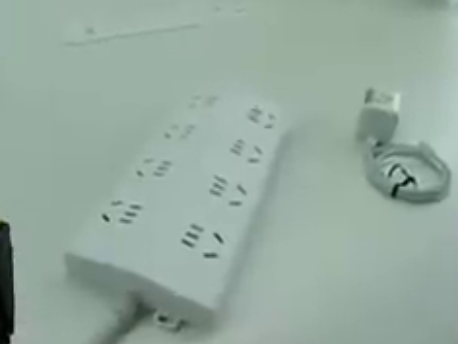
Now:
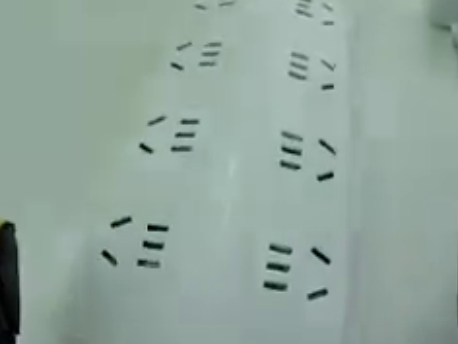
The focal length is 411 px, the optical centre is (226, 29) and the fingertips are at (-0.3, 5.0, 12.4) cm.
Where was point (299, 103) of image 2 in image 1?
[232, 164]
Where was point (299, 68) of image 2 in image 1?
[238, 148]
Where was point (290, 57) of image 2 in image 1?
[235, 141]
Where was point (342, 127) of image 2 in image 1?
[255, 182]
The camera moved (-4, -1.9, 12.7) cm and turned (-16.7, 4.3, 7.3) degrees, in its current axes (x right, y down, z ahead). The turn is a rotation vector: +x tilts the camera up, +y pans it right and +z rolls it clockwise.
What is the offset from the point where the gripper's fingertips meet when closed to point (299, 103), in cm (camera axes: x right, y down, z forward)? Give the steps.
Same point in image 1: (232, 164)
Lens distortion: small
Without the rotation = (232, 164) rotated by (16.7, -4.3, -7.3) degrees = (210, 40)
Shift in x = 210 − 299 = -89 px
Pixels from centre = 210 − 226 = -16 px
Depth = (focal length × move right − pixels from centre × move ahead) / shift = (411 × (-4) − (-16) × 12.7) / (-89) = (-1644 − (-203.2)) / (-89) = -1440.8 / (-89) = 16.2 cm
Right of the camera = (x − centre x) × depth / focal length = (299 − 226) × 16.2 / 411 = 2.9 cm
Down from the camera = (y − centre y) × depth / focal length = (103 − 29) × 16.2 / 411 = 2.9 cm
From the fingertips = (right, down, depth) − fingertips = (2.9, 2.9, 16.2) − (-0.3, 5.0, 12.4) = (3.2, -2.1, 3.8) cm
Between the fingers? no
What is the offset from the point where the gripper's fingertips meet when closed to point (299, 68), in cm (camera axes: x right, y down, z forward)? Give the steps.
Same point in image 1: (238, 148)
Lens distortion: small
Without the rotation = (238, 148) rotated by (16.7, -4.3, -7.3) degrees = (214, 25)
Shift in x = 214 − 299 = -85 px
Pixels from centre = 214 − 226 = -12 px
Depth = (focal length × move right − pixels from centre × move ahead) / shift = (411 × (-4) − (-12) × 12.7) / (-85) = (-1644 − (-152.4)) / (-85) = -1491.6 / (-85) = 17.5 cm
Right of the camera = (x − centre x) × depth / focal length = (299 − 226) × 17.5 / 411 = 3.1 cm
Down from the camera = (y − centre y) × depth / focal length = (68 − 29) × 17.5 / 411 = 1.7 cm
From the fingertips = (right, down, depth) − fingertips = (3.1, 1.7, 17.5) − (-0.3, 5.0, 12.4) = (3.4, -3.3, 5.1) cm
Between the fingers? no
